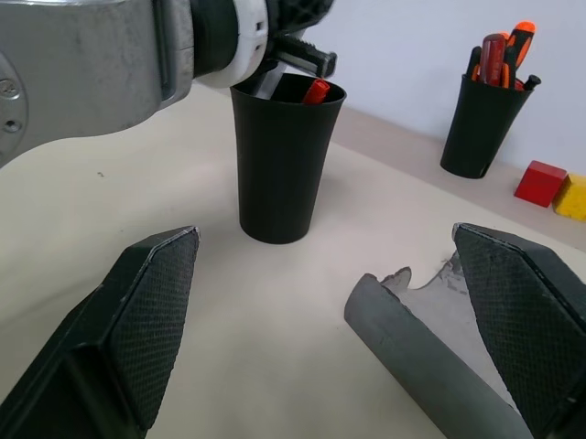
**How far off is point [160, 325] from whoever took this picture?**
0.074 m.

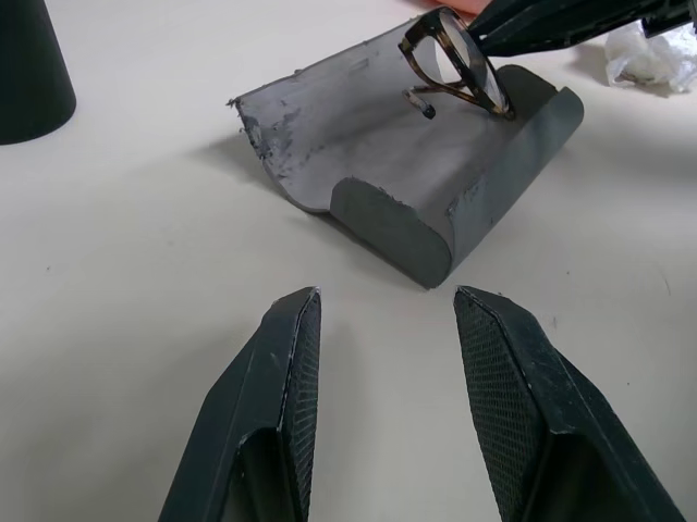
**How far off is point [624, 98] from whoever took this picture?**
0.296 m.

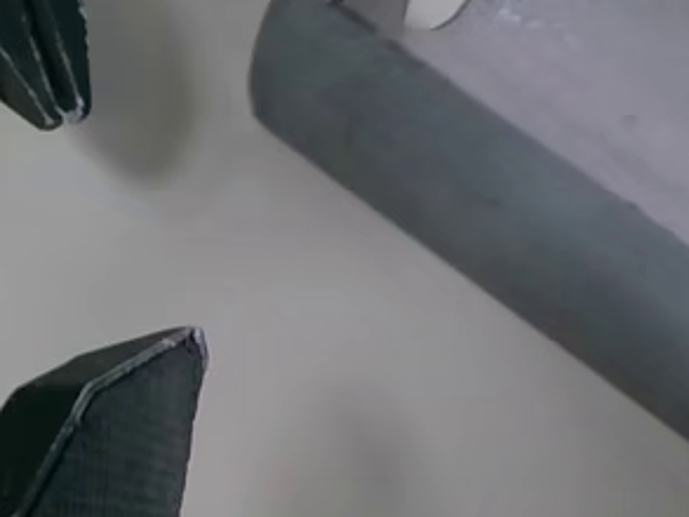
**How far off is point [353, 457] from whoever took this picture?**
0.170 m.

